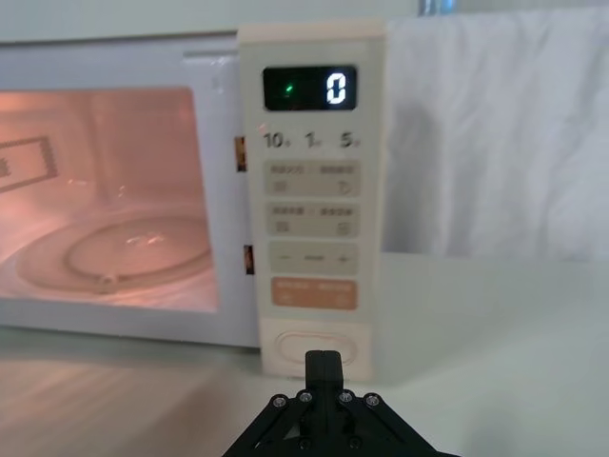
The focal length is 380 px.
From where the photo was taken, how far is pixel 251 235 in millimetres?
244

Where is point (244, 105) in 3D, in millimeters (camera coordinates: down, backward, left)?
(-72, -213, 34)

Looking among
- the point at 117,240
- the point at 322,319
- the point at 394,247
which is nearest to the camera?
the point at 322,319

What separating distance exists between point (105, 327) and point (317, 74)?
27.1 cm

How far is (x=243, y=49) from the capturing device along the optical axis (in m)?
0.202

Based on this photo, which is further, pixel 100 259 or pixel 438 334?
pixel 100 259

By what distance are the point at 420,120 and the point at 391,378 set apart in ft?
1.150

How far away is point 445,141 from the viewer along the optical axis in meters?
0.510

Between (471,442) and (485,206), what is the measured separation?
371mm

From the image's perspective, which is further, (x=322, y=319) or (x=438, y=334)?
(x=438, y=334)

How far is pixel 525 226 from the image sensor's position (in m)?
0.536

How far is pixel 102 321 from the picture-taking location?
317 millimetres

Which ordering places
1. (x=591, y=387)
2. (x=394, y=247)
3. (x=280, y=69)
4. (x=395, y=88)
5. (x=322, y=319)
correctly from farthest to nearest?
(x=394, y=247)
(x=395, y=88)
(x=591, y=387)
(x=322, y=319)
(x=280, y=69)

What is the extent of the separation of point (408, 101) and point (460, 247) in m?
0.229

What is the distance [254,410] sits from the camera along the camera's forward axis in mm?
271

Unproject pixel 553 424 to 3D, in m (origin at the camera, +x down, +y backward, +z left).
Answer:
(0.132, -0.254, -0.172)

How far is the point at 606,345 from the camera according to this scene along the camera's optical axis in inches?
12.74

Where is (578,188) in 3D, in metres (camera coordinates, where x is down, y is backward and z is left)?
(-0.059, -0.505, -0.375)

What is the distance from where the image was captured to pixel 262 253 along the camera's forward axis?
0.247 metres

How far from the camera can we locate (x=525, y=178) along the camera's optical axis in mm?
512

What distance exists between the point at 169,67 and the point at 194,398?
0.232m

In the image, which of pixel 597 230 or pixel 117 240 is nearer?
pixel 117 240

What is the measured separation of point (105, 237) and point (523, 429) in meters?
0.454
